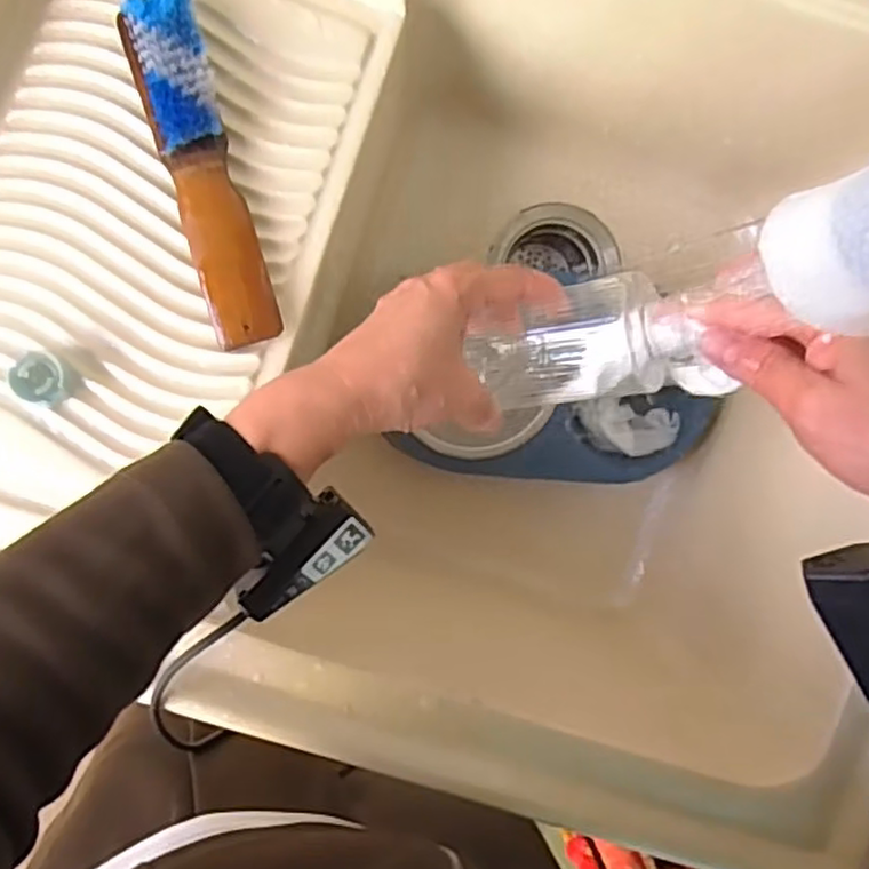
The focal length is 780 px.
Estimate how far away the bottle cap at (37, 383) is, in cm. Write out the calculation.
Edge pixels: (6, 380), (65, 380)
Actual size ≈ 3.3 cm
Size in the image = 65 - 6 = 59 px
Depth = focal length × actual size / size in the image = 780 × 3.3 / 59 = 43.6 cm
